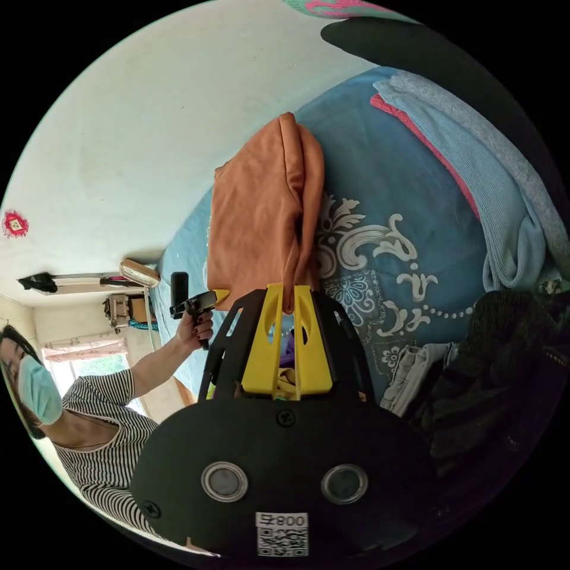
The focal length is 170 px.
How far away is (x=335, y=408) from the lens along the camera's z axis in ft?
0.154
